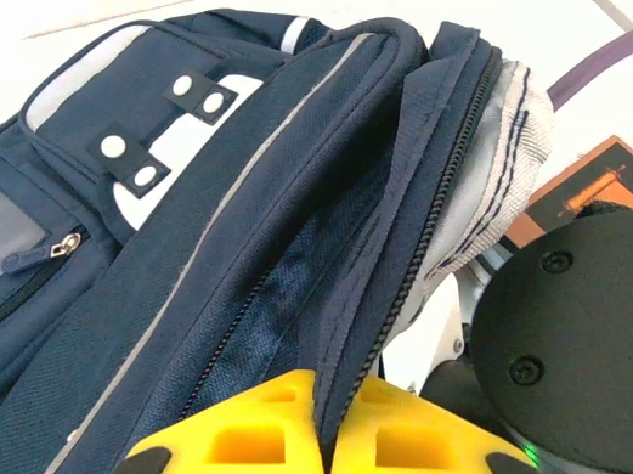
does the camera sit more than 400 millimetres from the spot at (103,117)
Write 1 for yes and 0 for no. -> 0
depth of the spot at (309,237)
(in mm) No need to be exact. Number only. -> 150
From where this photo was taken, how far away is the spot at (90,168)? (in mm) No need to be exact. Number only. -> 295
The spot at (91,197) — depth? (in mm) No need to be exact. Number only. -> 290
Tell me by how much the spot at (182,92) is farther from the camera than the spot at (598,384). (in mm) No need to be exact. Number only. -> 224
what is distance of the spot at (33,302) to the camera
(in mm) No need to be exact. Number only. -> 274
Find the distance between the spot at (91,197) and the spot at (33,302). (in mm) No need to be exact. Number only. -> 69
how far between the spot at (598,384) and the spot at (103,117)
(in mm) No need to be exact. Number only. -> 316
